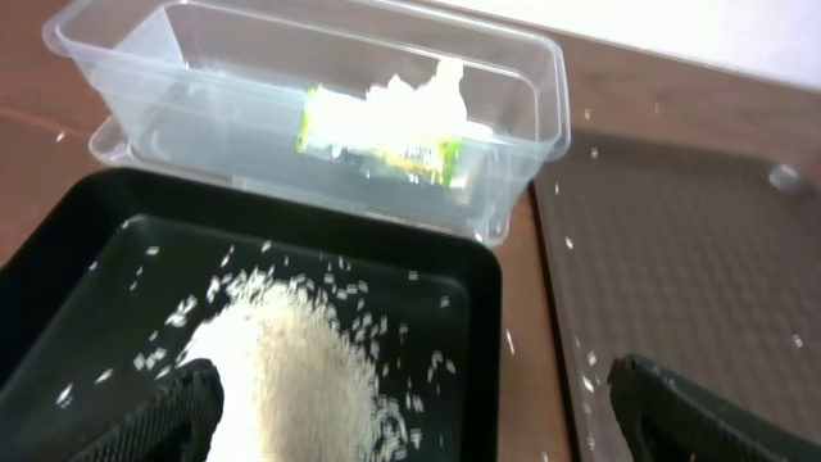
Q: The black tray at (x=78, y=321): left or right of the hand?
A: left
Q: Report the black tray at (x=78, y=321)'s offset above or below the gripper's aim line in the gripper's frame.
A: down 8.5 centimeters
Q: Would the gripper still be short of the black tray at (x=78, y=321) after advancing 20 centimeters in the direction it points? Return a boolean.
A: false
